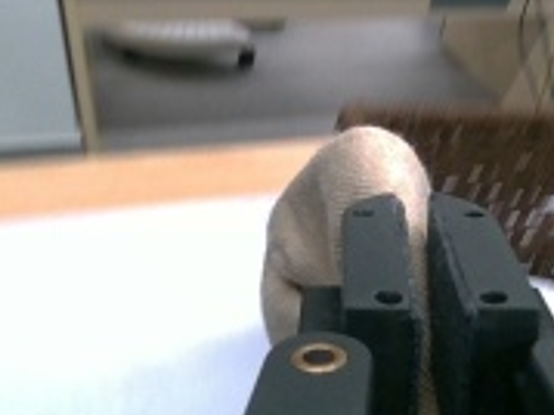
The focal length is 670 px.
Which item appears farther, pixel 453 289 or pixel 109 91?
pixel 109 91

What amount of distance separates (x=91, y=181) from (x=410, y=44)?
1933 mm

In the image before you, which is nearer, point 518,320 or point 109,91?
point 518,320

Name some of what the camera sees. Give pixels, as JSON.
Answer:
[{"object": "fabric", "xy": [338, 205]}]

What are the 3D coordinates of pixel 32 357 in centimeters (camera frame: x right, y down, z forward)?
(-11.8, 7.3, 33.8)

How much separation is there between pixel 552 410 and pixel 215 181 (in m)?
0.430

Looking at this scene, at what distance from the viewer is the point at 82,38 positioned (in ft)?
4.669

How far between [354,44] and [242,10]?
828 mm

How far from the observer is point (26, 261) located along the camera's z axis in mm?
394

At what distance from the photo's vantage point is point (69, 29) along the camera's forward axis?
1.399m

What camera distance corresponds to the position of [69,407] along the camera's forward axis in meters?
0.316

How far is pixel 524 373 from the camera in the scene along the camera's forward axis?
7.3cm

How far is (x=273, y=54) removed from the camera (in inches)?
83.92

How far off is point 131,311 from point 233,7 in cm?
120.4

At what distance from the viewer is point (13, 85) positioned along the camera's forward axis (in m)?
1.443

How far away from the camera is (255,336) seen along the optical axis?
354 millimetres

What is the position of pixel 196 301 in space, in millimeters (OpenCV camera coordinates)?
(-43, 52, 372)
